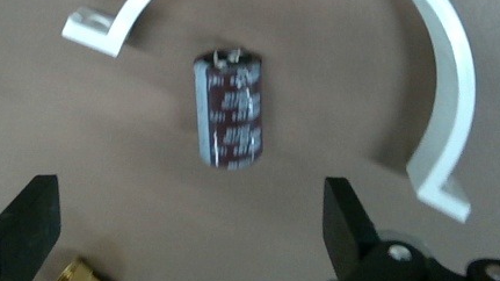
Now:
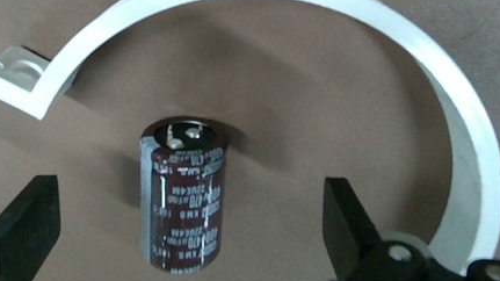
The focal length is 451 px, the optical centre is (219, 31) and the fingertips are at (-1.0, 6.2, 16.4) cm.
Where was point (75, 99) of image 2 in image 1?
[136, 47]
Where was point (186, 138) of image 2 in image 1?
[228, 61]
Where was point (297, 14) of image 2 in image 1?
out of view
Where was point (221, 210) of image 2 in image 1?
[261, 116]
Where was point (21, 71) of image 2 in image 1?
[94, 23]
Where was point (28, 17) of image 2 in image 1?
out of view
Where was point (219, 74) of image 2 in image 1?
[248, 11]
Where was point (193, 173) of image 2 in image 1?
[239, 83]
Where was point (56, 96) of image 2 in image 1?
[126, 38]
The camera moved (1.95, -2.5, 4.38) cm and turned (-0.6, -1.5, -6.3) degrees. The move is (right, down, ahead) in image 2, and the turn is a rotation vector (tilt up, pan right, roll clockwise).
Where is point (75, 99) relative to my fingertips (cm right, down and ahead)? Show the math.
In image 1: (136, 47)
Lens distortion: small
With the camera's turn undone = (136, 47) rotated by (0.6, 1.5, 6.3) degrees = (147, 34)
Parallax in x = 147 - 75 = 72 px
Pixels from centre = 147 - 219 = -72 px
Depth = (focal length · move right - pixels from centre · move ahead) / parallax = (451 · 1.95 - (-72) · 4.38) / 72 = (879.45 - (-315.36)) / 72 = 1194.81 / 72 = 16.6 cm
Right of the camera = (x - centre x) · depth / focal length = (75 - 219) · 16.6 / 451 = -5.3 cm
Down from the camera = (y - centre y) · depth / focal length = (99 - 31) · 16.6 / 451 = 2.5 cm
Offset = (right, down, depth) - fingertips = (-5.3, 2.5, 16.6) - (-1.0, 6.2, 16.4) = (-4.3, -3.7, 0.2) cm
Between the fingers? no
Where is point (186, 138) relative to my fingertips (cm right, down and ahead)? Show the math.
In image 1: (228, 61)
Lens distortion: small
With the camera's turn undone = (228, 61) rotated by (0.6, 1.5, 6.3) degrees = (237, 58)
Parallax in y = 58 - 138 = -80 px
Pixels from centre = 58 - 31 = 27 px
Depth = (focal length · move down - pixels from centre · move ahead) / parallax = (451 · (-2.5) - 27 · 4.38) / (-80) = (-1127.5 - 118.26) / (-80) = -1245.76 / (-80) = 15.6 cm
Right of the camera = (x - centre x) · depth / focal length = (186 - 219) · 15.6 / 451 = -1.1 cm
Down from the camera = (y - centre y) · depth / focal length = (138 - 31) · 15.6 / 451 = 3.7 cm
Offset = (right, down, depth) - fingertips = (-1.1, 3.7, 15.6) - (-1.0, 6.2, 16.4) = (-0.1, -2.5, -0.8) cm
Between the fingers? no
